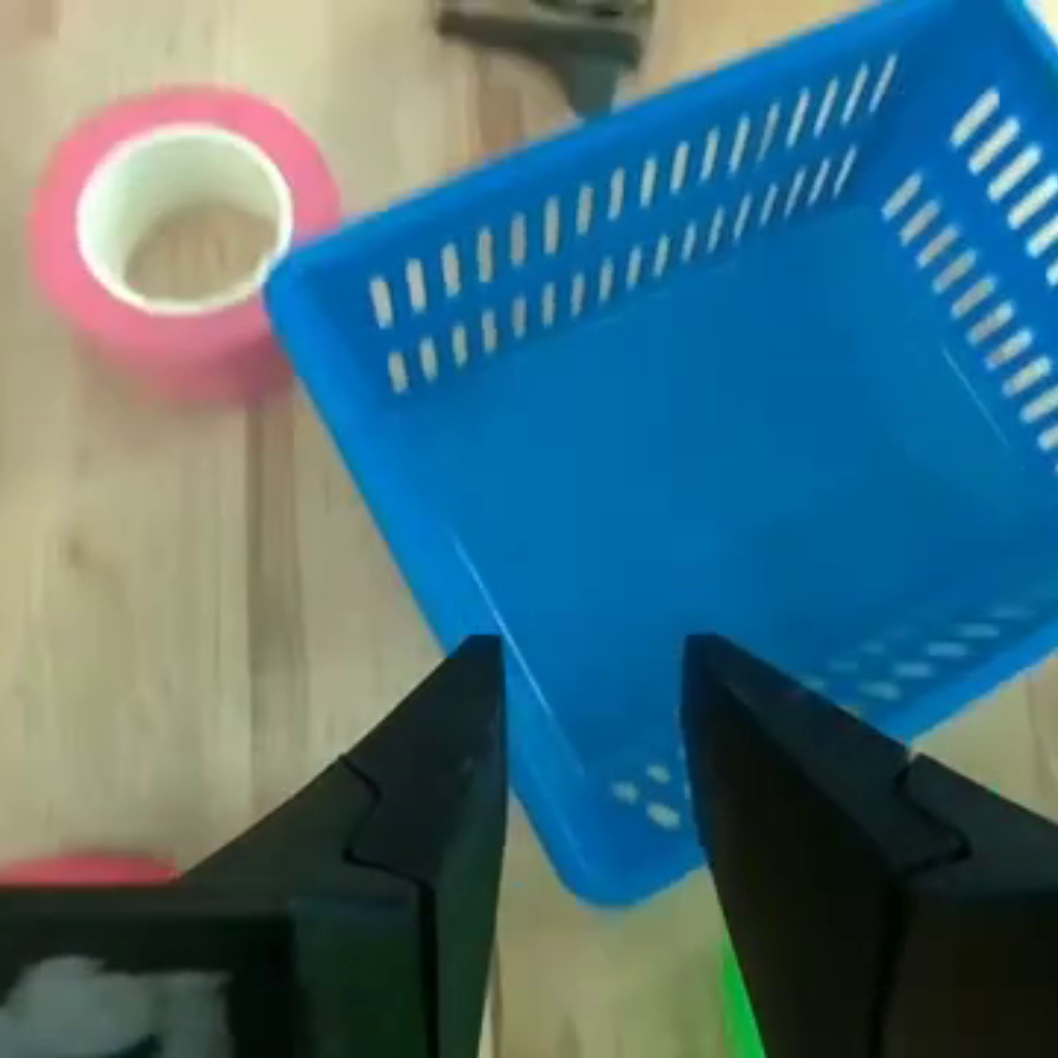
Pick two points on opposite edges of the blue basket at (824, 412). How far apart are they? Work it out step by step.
Physical size: about 11.5 cm
Edges: (626, 106), (979, 696)
Apparent size = sqrt((979 - 626)^2 + (696 - 106)^2) = 688 px
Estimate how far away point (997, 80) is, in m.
0.187
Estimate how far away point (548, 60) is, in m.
0.237
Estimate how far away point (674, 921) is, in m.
0.189
